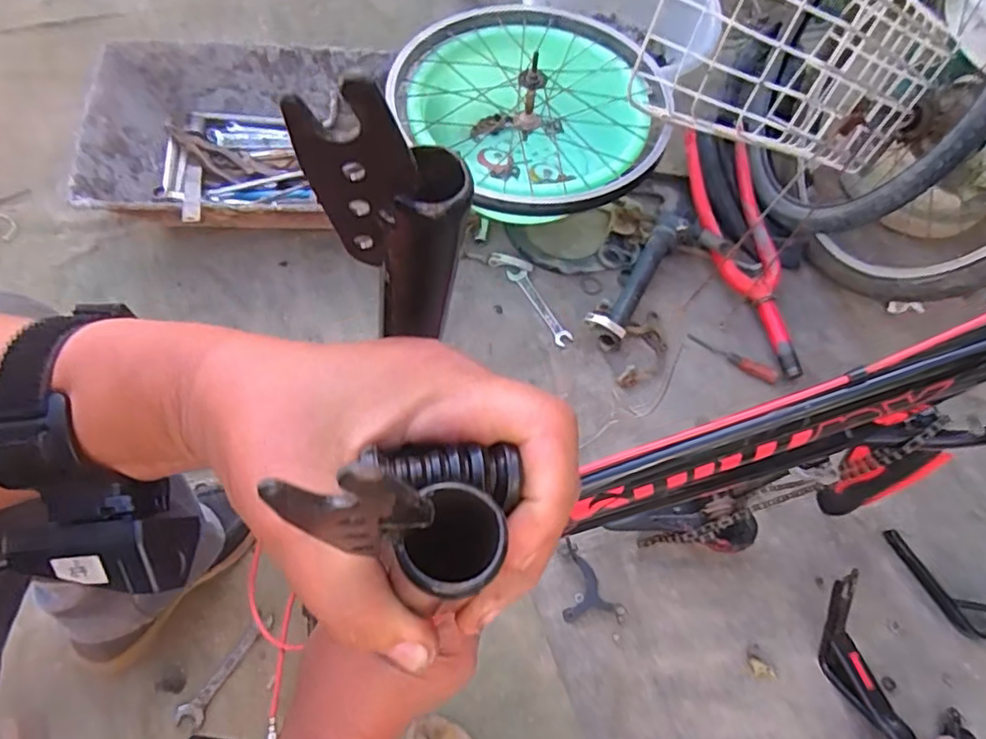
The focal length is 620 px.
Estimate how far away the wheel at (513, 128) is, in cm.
88.1
